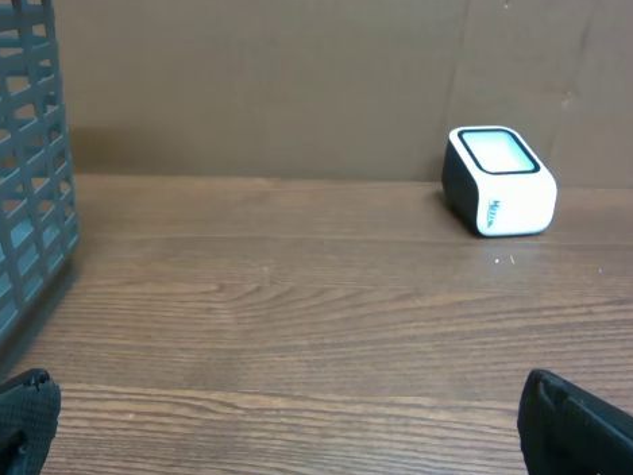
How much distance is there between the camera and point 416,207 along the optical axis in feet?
1.816

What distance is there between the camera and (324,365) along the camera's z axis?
1.059 ft

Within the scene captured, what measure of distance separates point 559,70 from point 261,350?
49.6cm

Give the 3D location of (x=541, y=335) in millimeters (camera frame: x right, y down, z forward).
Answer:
(179, 78, 362)

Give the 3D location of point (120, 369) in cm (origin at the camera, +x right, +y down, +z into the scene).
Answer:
(-14.3, 9.6, 30.8)

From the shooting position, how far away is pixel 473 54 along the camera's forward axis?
0.545 metres

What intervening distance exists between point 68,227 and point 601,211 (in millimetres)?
596

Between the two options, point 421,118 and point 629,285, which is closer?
point 629,285

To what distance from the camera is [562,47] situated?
1.773 feet

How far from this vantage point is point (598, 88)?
563 millimetres

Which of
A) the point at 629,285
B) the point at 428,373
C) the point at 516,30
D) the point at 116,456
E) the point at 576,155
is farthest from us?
the point at 576,155

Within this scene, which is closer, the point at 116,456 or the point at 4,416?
the point at 4,416

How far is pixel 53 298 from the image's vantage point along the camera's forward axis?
352 mm

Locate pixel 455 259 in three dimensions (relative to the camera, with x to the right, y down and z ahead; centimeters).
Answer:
(13.9, 2.2, 45.2)

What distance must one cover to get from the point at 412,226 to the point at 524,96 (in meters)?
0.231

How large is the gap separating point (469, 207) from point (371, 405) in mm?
282

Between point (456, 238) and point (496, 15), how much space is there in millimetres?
266

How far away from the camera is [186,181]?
60.0 cm

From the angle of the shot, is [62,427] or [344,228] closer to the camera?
[62,427]

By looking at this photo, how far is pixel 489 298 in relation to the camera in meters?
0.400

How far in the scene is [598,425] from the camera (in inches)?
2.72

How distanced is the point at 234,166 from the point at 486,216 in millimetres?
343

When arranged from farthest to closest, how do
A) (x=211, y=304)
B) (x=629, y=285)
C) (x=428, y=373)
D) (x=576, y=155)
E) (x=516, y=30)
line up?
(x=576, y=155) > (x=516, y=30) > (x=629, y=285) > (x=211, y=304) > (x=428, y=373)
